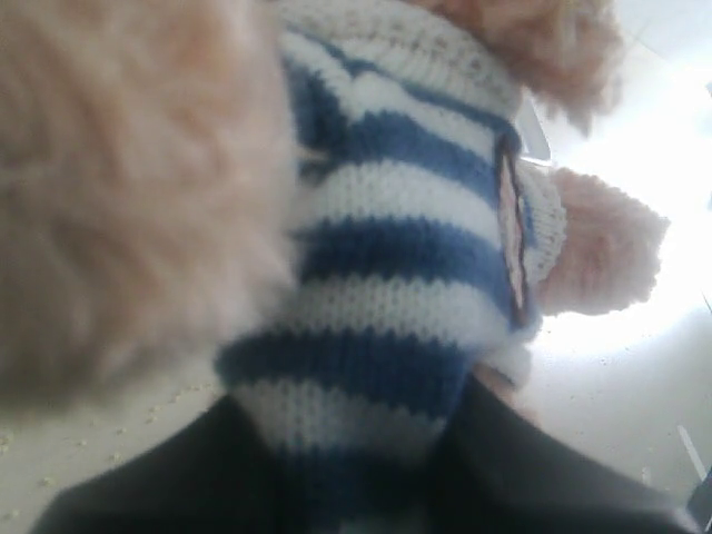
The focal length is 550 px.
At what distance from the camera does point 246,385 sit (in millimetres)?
83

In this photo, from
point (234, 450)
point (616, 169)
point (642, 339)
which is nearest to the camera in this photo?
point (234, 450)

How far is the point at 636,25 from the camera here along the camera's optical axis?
1.232 metres

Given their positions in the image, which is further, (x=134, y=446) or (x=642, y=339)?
(x=642, y=339)

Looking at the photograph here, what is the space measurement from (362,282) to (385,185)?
15 mm

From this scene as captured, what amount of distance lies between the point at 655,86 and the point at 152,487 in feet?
4.477

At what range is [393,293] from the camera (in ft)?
0.266

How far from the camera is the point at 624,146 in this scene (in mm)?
836

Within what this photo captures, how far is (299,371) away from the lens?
0.081 meters

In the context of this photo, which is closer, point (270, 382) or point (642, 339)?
point (270, 382)

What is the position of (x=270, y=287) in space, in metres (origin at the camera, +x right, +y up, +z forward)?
(-0.012, -0.007, 0.082)

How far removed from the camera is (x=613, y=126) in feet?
2.765

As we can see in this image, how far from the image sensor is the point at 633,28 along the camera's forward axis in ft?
4.074

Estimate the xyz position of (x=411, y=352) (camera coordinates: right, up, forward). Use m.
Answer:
(0.008, -0.016, 0.081)

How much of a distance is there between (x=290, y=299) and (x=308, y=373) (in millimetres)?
11

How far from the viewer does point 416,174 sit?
8.6cm

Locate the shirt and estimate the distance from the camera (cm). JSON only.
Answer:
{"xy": [356, 468], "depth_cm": 8.1}
